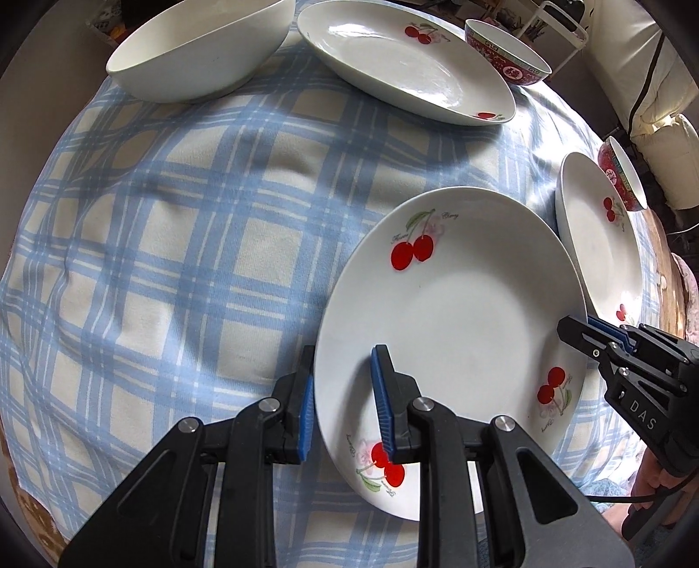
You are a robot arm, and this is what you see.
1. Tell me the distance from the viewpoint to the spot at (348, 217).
14.0 cm.
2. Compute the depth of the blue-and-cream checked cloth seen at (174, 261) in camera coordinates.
About 11.9 cm.
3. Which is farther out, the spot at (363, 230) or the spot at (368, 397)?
My answer is the spot at (363, 230).
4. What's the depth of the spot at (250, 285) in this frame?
12.6 cm, roughly.
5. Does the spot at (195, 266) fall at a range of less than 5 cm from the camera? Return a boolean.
False
